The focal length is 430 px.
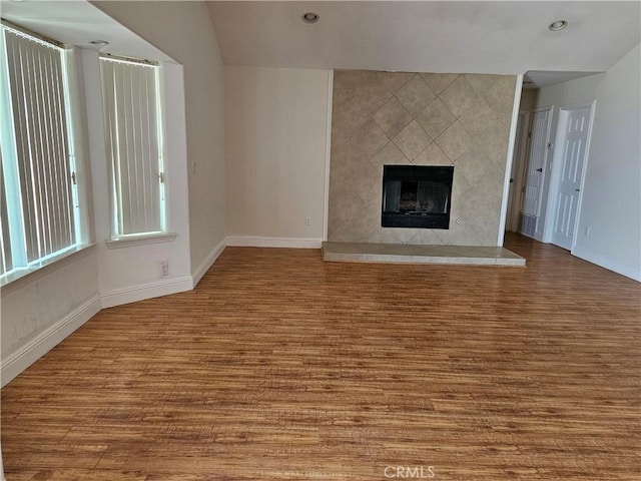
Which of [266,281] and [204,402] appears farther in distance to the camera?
[266,281]

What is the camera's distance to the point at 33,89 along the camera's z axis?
2820mm

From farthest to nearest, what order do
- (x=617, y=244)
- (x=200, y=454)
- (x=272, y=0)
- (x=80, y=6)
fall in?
1. (x=617, y=244)
2. (x=272, y=0)
3. (x=80, y=6)
4. (x=200, y=454)

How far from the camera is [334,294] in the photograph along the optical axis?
423cm

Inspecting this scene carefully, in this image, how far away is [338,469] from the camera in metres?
1.89

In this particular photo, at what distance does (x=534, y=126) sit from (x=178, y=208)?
6264 millimetres

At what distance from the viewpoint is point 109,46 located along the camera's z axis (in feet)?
10.5

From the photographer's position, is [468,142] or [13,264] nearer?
[13,264]

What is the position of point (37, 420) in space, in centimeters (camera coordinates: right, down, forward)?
(-143, 91, 216)

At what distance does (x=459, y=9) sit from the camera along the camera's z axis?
445cm

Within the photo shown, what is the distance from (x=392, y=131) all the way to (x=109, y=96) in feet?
11.7

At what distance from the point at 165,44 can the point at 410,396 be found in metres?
3.18

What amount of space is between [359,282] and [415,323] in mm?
1157

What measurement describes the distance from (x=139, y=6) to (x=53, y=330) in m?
2.30

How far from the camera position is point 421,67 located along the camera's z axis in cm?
557

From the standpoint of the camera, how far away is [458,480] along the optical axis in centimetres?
185

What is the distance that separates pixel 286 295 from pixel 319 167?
2.36 meters

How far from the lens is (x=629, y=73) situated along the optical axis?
5.21 metres

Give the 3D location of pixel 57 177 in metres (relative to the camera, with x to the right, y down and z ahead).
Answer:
(-1.92, -0.46, 3.12)

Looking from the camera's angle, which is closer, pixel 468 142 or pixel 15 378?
pixel 15 378

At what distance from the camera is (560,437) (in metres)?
2.16

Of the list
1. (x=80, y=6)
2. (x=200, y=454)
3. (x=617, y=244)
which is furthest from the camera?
(x=617, y=244)

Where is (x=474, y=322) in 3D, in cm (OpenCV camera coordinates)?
(131, 69, 364)
